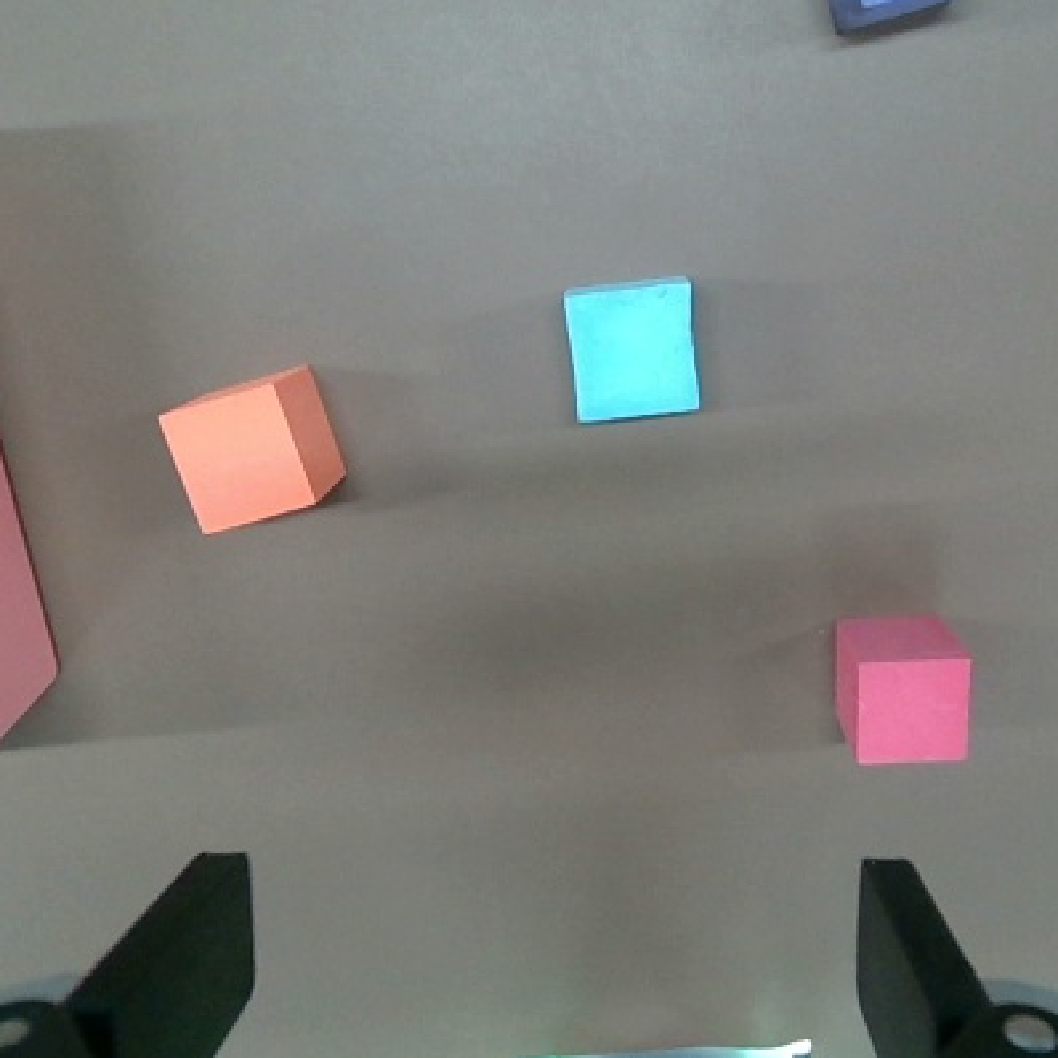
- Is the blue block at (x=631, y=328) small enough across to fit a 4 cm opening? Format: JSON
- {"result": false}
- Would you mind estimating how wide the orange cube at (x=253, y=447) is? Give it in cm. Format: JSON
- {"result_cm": 7.7}
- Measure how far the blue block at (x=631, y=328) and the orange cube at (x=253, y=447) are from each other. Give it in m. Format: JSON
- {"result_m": 0.189}
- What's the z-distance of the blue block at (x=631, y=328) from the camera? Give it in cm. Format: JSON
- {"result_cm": 47.8}
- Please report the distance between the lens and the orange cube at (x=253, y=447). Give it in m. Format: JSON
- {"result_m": 0.492}
